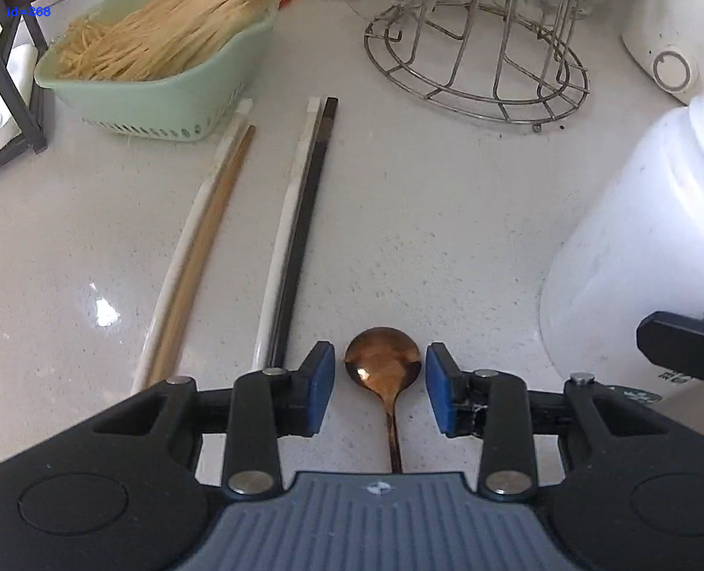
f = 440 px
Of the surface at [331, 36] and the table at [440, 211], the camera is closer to the table at [440, 211].
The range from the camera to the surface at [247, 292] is 19 centimetres.
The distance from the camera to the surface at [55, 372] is 17 centimetres.
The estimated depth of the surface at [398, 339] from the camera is 17 centimetres.
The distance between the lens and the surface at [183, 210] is 22 centimetres.
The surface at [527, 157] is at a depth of 23 centimetres.
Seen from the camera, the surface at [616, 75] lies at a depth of 28 centimetres.
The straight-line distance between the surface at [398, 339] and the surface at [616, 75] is 30 centimetres.
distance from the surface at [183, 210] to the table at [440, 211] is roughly 13 centimetres
